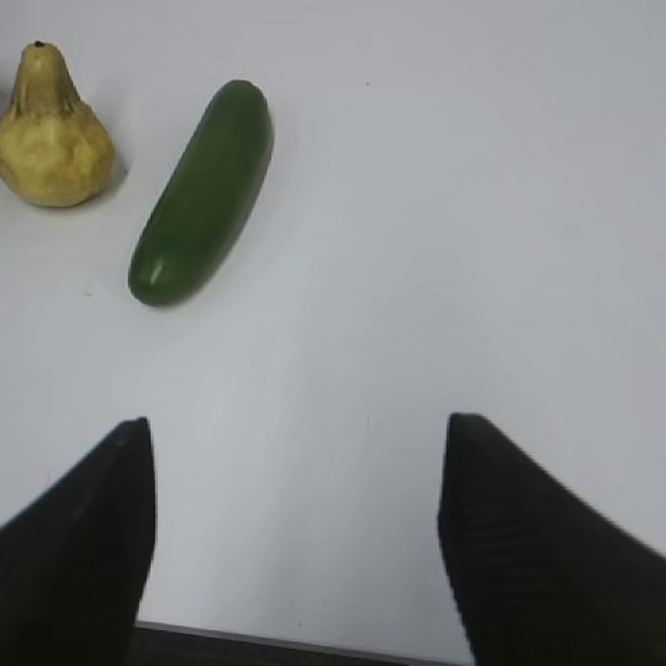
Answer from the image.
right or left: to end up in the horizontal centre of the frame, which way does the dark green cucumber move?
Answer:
Right.
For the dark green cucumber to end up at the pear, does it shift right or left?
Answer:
Left.
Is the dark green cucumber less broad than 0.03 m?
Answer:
Nope.
